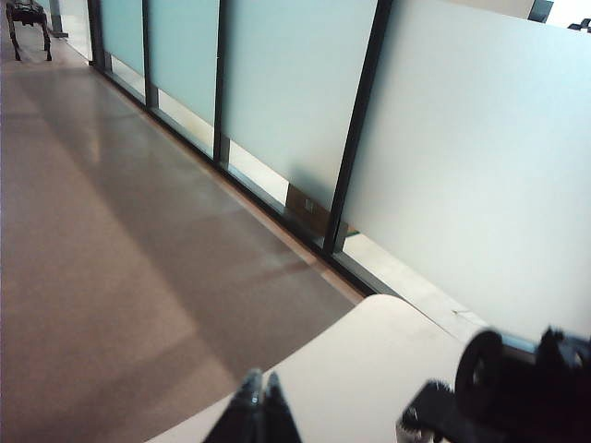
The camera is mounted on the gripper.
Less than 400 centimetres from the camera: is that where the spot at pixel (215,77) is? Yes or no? Yes
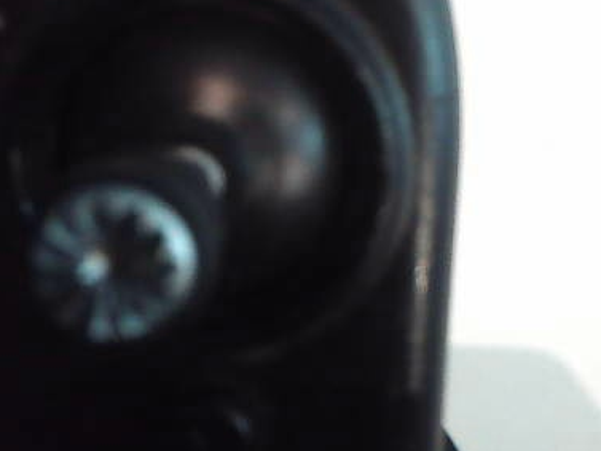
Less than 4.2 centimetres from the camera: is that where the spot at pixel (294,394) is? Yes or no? No
